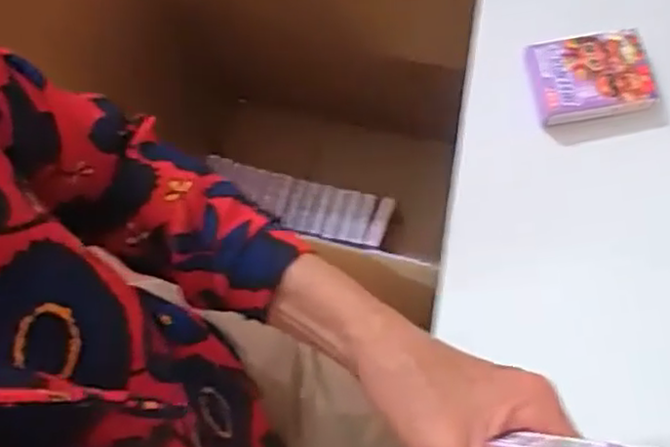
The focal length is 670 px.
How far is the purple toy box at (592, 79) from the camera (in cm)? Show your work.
Opposite edges: (531, 90), (652, 67)
Actual span ≈ 9.9 cm
Span in the image = √((652 − 531)² + (90 − 67)²) = 123 px
Depth = focal length × actual span / span in the image = 670 × 9.9 / 123 = 53.9 cm
